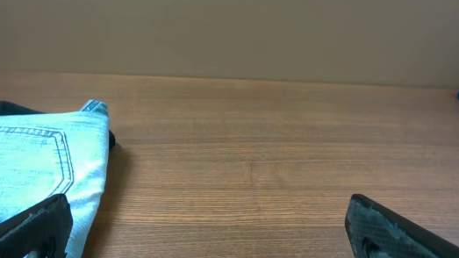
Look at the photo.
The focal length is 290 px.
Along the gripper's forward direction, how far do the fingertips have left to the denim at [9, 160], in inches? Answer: 6.1 in along the approach axis.
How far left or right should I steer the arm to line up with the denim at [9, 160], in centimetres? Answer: Something like 19.7 cm to the left.
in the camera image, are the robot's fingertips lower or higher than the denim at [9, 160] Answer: The robot's fingertips are lower in the camera image.
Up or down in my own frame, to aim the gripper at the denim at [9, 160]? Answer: It's down in the gripper's frame.
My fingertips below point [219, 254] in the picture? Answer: No.
